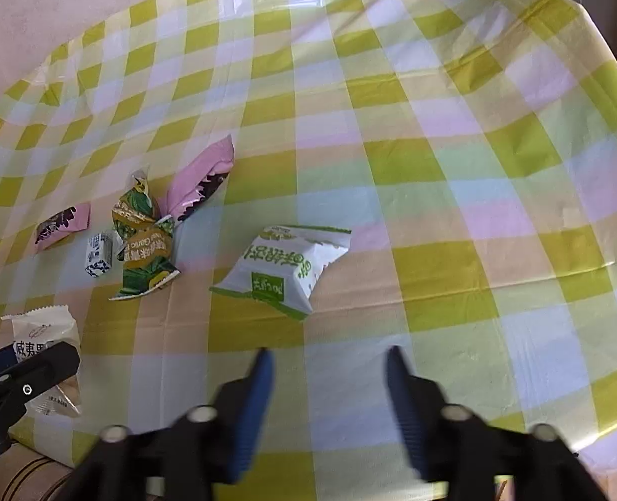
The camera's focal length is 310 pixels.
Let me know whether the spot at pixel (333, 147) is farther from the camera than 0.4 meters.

nope

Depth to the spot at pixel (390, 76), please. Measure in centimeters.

Along the camera's viewing axis, the spot at pixel (390, 76) is 29 centimeters out.

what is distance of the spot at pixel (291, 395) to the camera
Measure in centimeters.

The depth of the spot at pixel (291, 395) is 15 centimeters.

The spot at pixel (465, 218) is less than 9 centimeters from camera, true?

nope

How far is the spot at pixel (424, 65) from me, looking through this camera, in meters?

The distance between the lens and the spot at pixel (424, 65) is 0.29 meters.

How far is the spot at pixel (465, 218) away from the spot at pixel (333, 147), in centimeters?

In the real scene, the spot at pixel (465, 218) and the spot at pixel (333, 147) are separated by 12 centimeters, point to point.

